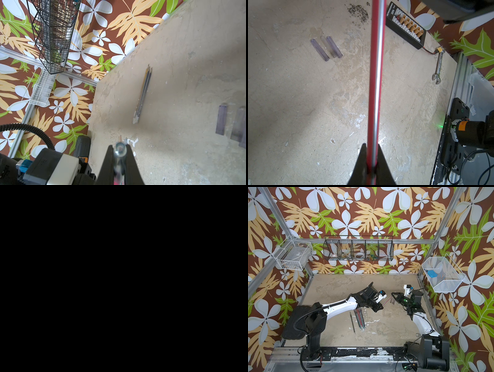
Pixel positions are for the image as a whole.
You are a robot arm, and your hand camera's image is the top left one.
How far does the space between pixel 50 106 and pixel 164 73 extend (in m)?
0.81

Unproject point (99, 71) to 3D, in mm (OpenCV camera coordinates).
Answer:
(-195, -154, 822)

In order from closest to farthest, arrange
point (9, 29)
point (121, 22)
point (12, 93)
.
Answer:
point (121, 22) → point (9, 29) → point (12, 93)

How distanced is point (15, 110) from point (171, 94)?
89.9 cm

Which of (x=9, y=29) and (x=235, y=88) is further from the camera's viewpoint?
(x=9, y=29)

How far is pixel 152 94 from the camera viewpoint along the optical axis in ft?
1.11

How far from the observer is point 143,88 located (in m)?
0.38

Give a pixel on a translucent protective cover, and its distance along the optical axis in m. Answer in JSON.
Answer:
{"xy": [120, 151], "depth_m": 0.081}

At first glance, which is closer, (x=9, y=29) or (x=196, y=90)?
(x=196, y=90)

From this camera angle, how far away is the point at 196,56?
25.7 cm

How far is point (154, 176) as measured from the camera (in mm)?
265

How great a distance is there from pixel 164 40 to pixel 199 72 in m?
0.17

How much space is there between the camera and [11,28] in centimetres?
50.2

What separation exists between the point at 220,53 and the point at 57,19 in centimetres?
57.6

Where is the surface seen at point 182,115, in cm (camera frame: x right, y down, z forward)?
(13.7, 5.0, 24.9)

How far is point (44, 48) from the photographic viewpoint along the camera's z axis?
24.10 inches

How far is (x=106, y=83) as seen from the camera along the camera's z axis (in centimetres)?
70.7

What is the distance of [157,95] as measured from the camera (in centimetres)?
32.3
